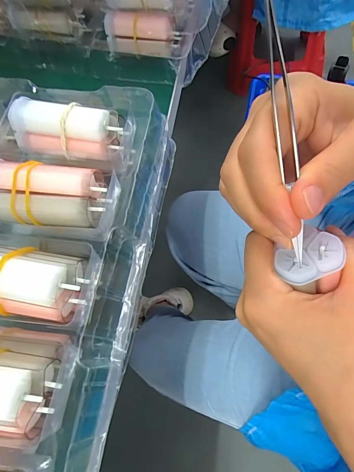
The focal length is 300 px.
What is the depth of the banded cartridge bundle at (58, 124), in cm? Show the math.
Edges: (7, 112), (122, 133)
Real span ≈ 7.7 cm
Apparent span = √((122 − 7)² + (133 − 112)²) = 117 px
Depth = focal length × real span / apparent span = 300 × 7.7 / 117 = 19.7 cm
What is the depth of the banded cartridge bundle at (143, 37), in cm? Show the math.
Edges: (104, 29), (174, 36)
Real span ≈ 6.8 cm
Apparent span = √((174 − 104)² + (36 − 29)²) = 70 px
Depth = focal length × real span / apparent span = 300 × 6.8 / 70 = 29.1 cm
